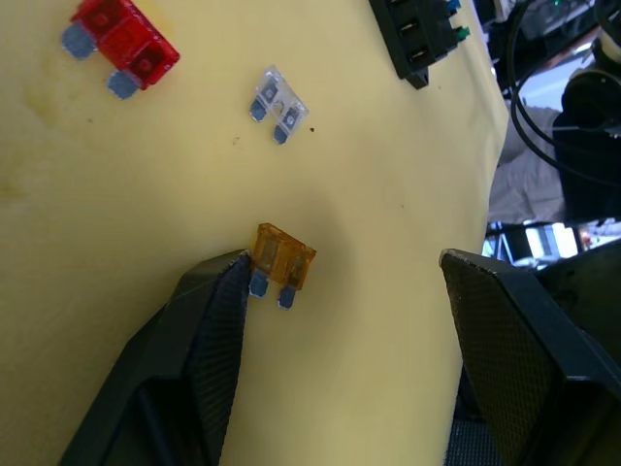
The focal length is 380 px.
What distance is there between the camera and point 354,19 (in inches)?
7.07

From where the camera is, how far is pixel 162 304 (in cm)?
7.8

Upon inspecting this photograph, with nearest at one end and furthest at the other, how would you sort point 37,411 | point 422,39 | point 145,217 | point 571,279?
point 37,411 < point 145,217 < point 422,39 < point 571,279

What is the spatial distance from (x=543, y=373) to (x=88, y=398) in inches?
2.93

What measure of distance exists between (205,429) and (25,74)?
6.9cm

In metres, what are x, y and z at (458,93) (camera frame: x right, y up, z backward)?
(0.119, 0.110, -0.306)

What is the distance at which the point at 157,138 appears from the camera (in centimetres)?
8.6

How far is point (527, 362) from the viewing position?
6.2cm

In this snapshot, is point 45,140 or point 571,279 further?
point 571,279

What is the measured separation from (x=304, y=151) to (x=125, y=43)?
0.199 feet

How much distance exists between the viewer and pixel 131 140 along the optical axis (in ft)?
0.266

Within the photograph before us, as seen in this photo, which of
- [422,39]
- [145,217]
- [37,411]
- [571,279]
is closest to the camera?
[37,411]

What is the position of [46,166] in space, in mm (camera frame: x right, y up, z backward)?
(-47, 12, -68)

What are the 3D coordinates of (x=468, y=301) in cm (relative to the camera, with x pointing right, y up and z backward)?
(3.5, -1.6, -8.4)

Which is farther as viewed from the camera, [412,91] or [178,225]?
[412,91]

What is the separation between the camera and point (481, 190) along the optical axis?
0.300 m

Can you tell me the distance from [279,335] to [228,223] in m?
0.032

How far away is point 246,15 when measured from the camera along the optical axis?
115mm

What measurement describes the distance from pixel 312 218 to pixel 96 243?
0.066 metres

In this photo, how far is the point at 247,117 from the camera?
10.8 centimetres

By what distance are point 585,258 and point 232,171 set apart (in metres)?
0.299

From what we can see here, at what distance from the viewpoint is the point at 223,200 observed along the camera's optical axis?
98 mm
